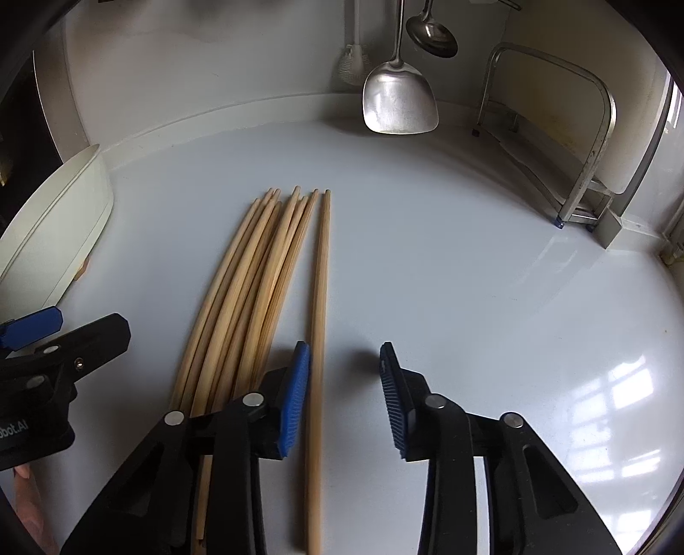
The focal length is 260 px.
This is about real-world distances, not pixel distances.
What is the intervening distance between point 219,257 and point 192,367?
0.265 ft

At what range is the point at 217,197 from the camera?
209mm

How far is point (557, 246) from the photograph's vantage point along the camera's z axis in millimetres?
182

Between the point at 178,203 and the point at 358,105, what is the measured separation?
10.67 inches

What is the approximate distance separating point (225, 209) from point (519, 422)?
232mm

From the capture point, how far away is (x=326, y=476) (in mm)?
96

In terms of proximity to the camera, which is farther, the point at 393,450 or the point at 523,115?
the point at 523,115

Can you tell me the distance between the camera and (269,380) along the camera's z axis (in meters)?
0.09

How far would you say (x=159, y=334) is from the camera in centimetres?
13.3

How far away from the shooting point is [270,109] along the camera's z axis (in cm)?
29.8

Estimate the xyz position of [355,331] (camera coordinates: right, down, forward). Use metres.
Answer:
(0.007, 0.022, 0.138)

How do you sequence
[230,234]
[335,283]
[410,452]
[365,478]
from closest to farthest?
[410,452] → [365,478] → [335,283] → [230,234]

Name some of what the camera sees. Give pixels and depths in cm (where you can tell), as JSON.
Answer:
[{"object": "metal rack", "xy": [594, 141]}, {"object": "white brush", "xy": [352, 59]}, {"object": "ladle", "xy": [432, 31]}, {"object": "steel spatula", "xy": [399, 98], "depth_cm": 23.6}]

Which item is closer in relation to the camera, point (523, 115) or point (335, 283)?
point (335, 283)

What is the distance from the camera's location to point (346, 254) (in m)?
0.17

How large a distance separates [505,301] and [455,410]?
111mm

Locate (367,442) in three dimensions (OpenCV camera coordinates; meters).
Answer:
(0.011, 0.069, 0.105)

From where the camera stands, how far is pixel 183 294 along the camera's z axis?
0.15m
